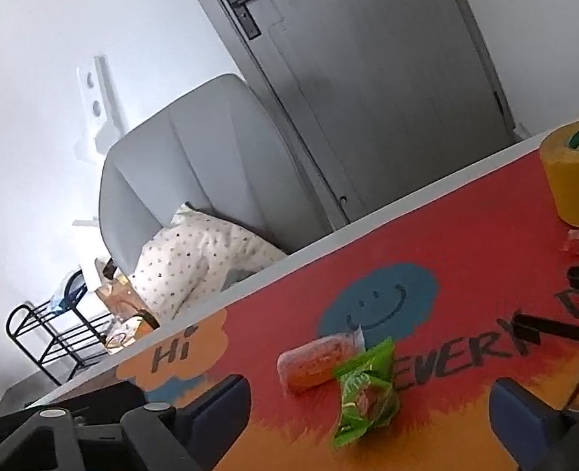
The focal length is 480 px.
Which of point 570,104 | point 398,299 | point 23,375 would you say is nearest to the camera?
point 398,299

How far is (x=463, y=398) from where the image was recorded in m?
0.241

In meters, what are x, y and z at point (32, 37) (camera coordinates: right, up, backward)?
(-1.101, 0.825, -1.711)

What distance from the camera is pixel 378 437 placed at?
0.251 meters

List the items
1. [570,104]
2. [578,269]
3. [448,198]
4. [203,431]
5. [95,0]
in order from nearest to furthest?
[203,431], [578,269], [448,198], [570,104], [95,0]

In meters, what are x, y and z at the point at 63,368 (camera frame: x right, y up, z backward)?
(-1.292, -0.706, -2.445)

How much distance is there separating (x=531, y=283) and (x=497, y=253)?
4.7cm

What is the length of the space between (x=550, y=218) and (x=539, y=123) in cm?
141.2

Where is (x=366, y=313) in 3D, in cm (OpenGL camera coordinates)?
(5.6, -5.7, -34.8)

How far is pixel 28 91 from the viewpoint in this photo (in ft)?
5.944

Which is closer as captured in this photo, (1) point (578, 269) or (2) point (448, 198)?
(1) point (578, 269)

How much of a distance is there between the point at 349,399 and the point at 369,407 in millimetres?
13

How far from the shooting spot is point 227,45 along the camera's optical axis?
173.4 centimetres

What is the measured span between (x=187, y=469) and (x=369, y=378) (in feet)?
0.653

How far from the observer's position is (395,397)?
10.00 inches

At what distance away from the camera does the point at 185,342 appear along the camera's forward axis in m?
0.466

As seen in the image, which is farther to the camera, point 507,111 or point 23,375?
point 23,375

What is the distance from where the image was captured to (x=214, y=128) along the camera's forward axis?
1.000 metres

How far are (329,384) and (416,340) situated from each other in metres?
0.064

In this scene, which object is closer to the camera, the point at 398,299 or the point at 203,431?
the point at 203,431

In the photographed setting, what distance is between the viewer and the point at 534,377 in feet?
0.732

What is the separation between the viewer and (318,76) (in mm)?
1788

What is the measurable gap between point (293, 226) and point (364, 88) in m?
1.035
